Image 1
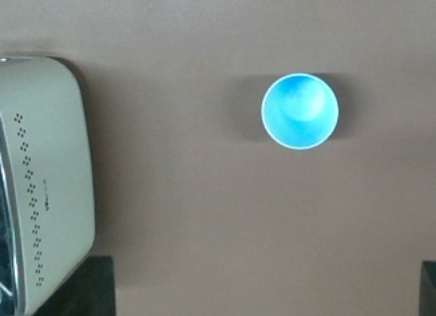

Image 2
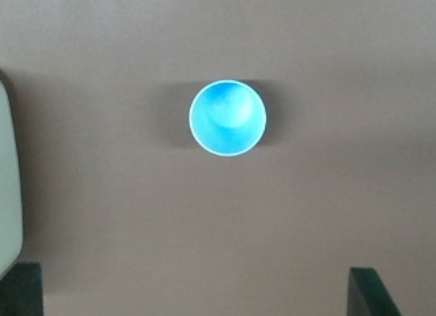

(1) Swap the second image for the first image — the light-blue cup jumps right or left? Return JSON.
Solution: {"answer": "right"}
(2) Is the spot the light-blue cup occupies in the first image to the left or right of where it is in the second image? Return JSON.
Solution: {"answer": "right"}
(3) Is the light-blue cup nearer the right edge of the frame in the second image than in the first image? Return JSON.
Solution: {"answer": "no"}
